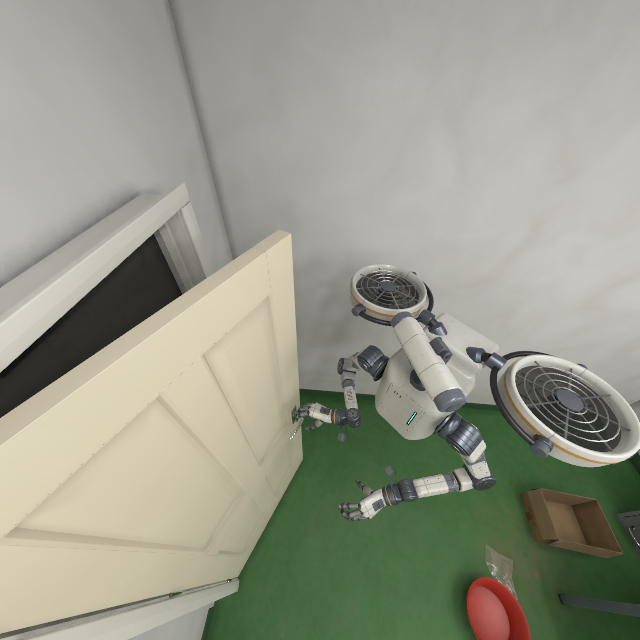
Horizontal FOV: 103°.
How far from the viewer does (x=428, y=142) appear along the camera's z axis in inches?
37.76

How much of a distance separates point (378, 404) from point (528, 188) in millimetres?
1088

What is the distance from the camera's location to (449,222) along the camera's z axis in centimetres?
117.1

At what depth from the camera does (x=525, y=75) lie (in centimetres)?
81.4

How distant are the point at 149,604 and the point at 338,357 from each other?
1.527 m

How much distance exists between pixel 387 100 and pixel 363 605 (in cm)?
259.6

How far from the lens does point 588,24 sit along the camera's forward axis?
73.1cm

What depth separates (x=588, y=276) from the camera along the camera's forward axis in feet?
4.336

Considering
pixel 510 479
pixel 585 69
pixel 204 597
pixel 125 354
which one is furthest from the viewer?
pixel 510 479

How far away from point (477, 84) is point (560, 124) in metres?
0.347

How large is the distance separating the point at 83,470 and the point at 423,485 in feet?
3.144

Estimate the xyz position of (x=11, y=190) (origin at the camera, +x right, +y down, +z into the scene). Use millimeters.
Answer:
(-521, -219, 425)

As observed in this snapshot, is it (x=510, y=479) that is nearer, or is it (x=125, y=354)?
(x=125, y=354)

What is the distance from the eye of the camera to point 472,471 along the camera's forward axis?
826mm

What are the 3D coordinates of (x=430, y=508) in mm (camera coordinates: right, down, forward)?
(826, 1409, 1881)

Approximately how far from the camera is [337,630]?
4.807 ft

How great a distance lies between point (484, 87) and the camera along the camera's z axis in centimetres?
84.1

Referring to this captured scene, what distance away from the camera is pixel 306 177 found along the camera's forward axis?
1078mm

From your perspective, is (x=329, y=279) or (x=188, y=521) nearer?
(x=188, y=521)

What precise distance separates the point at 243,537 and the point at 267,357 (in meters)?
1.230

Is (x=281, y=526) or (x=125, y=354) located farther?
(x=281, y=526)

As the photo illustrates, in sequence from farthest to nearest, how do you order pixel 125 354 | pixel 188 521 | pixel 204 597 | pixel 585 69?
pixel 204 597
pixel 585 69
pixel 188 521
pixel 125 354

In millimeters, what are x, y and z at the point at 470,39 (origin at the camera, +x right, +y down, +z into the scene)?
(459, -856, 768)
